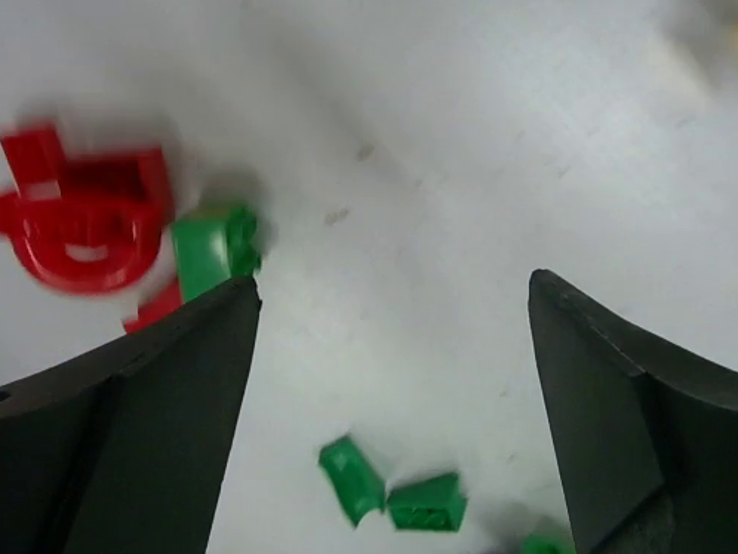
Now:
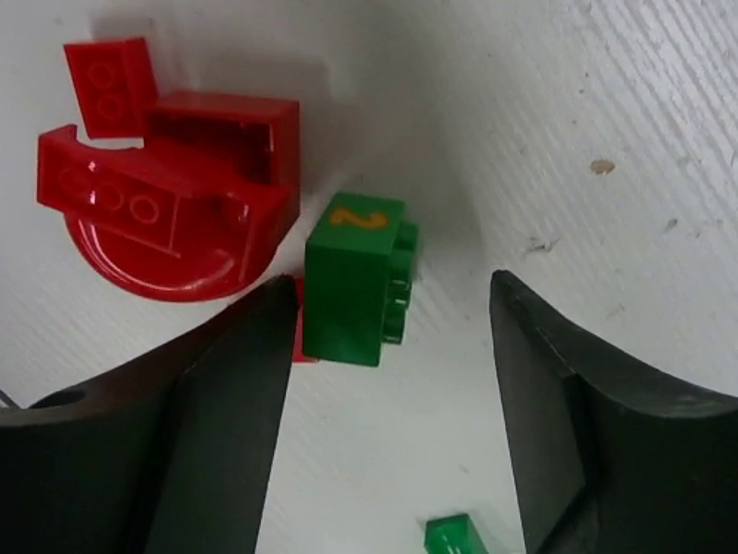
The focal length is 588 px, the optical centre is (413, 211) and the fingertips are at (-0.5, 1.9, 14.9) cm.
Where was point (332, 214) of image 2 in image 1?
[194, 217]
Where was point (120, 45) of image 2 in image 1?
[36, 130]
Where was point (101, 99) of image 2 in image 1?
[28, 168]
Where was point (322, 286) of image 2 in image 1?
[191, 265]
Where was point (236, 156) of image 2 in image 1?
[122, 187]
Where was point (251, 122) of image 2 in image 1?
[130, 161]
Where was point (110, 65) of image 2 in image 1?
[31, 144]
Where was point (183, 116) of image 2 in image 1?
[84, 166]
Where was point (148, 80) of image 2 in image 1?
[58, 150]
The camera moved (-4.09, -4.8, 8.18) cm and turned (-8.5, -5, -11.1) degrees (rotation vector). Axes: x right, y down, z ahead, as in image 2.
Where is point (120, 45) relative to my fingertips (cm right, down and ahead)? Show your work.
Match in image 1: (36, 130)
Lens distortion: small
Corrected for the turn = (36, 130) rotated by (8.5, 5, 11.1) degrees = (122, -21)
Shift in y = -21 - 45 = -66 px
Pixels from centre = -21 - 211 = -232 px
Depth = (focal length * move down - pixels from centre * move ahead) / shift = (588 * (-4.8) - (-232) * 8.18) / (-66) = (-2822.4 - (-1897.76)) / (-66) = -924.64 / (-66) = 14.0 cm
Right of the camera = (x - centre x) * depth / focal length = (120 - 413) * 14.0 / 588 = -7.0 cm
Down from the camera = (y - centre y) * depth / focal length = (45 - 211) * 14.0 / 588 = -4.0 cm
From the fingertips = (right, down, depth) - fingertips = (-7.0, -4.0, 14.0) - (-0.5, 1.9, 14.9) = (-6.5, -5.9, -0.9) cm
Between the fingers? no
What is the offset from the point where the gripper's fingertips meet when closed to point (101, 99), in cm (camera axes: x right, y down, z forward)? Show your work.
Match in image 1: (28, 168)
Lens distortion: small
Corrected for the turn = (28, 168) rotated by (8.5, 5, 11.1) degrees = (110, 16)
Shift in y = 16 - 99 = -83 px
Pixels from centre = 16 - 211 = -195 px
Depth = (focal length * move down - pixels from centre * move ahead) / shift = (588 * (-4.8) - (-195) * 8.18) / (-83) = (-2822.4 - (-1595.1)) / (-83) = -1227.3 / (-83) = 14.8 cm
Right of the camera = (x - centre x) * depth / focal length = (101 - 413) * 14.8 / 588 = -7.9 cm
Down from the camera = (y - centre y) * depth / focal length = (99 - 211) * 14.8 / 588 = -2.8 cm
From the fingertips = (right, down, depth) - fingertips = (-7.9, -2.8, 14.8) - (-0.5, 1.9, 14.9) = (-7.4, -4.7, -0.1) cm
Between the fingers? no
